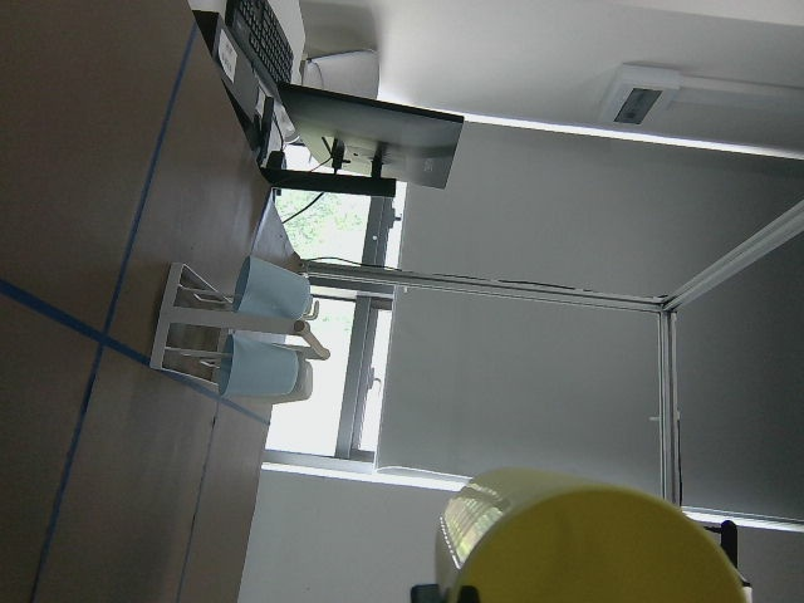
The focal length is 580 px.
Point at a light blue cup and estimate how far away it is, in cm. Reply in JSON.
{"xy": [255, 367], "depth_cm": 69.0}
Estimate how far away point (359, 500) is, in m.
2.414
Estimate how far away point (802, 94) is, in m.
2.459
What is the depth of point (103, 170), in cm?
54.4
